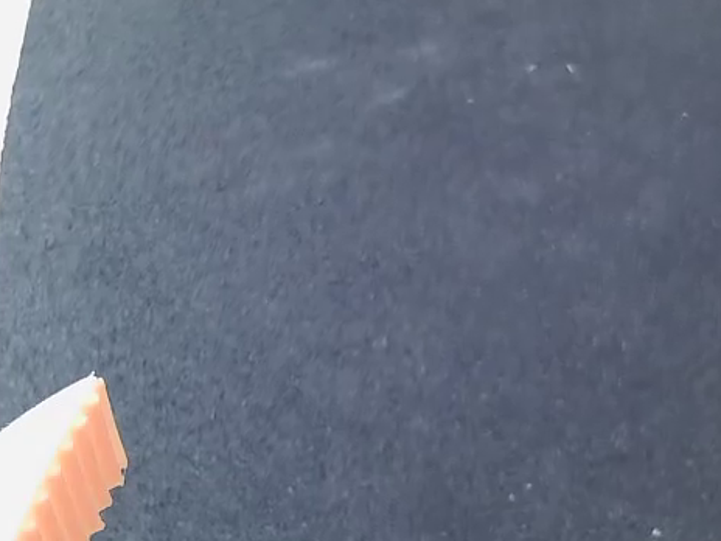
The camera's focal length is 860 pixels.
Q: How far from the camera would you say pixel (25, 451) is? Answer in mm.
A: 110
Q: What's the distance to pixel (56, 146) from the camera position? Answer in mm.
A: 428
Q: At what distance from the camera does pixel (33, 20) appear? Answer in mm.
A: 472
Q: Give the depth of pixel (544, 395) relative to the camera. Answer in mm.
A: 344
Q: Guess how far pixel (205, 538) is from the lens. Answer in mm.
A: 336
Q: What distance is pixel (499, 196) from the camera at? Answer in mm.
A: 383
